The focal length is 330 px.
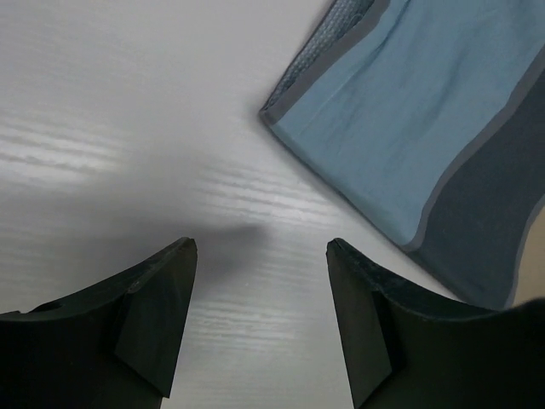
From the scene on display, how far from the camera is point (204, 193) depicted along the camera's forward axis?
0.518 feet

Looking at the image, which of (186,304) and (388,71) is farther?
(388,71)

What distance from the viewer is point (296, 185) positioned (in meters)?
0.176

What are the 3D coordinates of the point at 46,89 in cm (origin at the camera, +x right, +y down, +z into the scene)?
(-9.0, -4.7, 13.0)

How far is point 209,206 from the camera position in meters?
0.159

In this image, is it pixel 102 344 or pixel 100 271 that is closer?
pixel 102 344

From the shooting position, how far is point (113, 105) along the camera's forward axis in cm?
13.9

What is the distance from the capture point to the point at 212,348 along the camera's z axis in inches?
6.52

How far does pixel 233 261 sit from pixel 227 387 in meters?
0.066

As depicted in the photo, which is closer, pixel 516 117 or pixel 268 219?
pixel 268 219

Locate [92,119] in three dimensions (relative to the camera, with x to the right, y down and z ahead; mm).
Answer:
(-75, -37, 136)

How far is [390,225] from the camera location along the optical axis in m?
0.202

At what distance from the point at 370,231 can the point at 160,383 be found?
0.138m

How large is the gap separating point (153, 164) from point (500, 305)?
0.257 m

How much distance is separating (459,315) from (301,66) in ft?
0.477

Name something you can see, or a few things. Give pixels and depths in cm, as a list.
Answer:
- striped cloth mat (400, 128): 20.0 cm

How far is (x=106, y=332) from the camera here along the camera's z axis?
0.242 feet

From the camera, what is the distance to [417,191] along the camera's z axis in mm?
209
